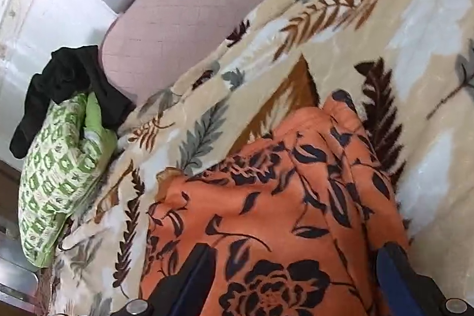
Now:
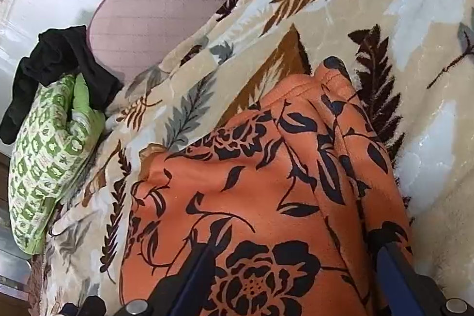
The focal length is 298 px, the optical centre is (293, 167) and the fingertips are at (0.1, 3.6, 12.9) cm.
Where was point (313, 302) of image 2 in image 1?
[323, 313]
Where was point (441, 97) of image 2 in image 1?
[439, 127]
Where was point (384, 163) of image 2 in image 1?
[387, 190]
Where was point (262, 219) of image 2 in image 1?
[277, 240]
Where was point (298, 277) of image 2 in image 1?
[311, 291]
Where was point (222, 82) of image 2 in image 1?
[235, 109]
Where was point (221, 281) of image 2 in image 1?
[240, 295]
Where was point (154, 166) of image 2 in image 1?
[172, 189]
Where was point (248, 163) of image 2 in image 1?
[264, 189]
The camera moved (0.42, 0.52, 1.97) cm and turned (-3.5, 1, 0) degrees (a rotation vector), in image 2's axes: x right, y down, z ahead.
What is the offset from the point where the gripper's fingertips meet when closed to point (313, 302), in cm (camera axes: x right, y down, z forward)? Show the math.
Same point in image 1: (323, 313)
Lens distortion: too large to triangulate
Depth by eye ~ 11.7 cm
Right of the camera ~ 0.8 cm
Down from the camera ~ 5.7 cm
From the fingertips = (right, down, depth) - fingertips = (0.8, 5.7, 11.7) - (0.1, 3.6, 12.9) = (0.7, 2.1, -1.2) cm
Between the fingers? maybe
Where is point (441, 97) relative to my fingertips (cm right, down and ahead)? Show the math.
Same point in image 1: (439, 127)
Lens distortion: too large to triangulate
Depth by eye ~ 17.6 cm
Right of the camera ~ 9.8 cm
Down from the camera ~ -4.6 cm
From the fingertips = (right, down, depth) - fingertips = (9.8, -4.6, 17.6) - (0.1, 3.6, 12.9) = (9.7, -8.2, 4.7) cm
Between the fingers? no
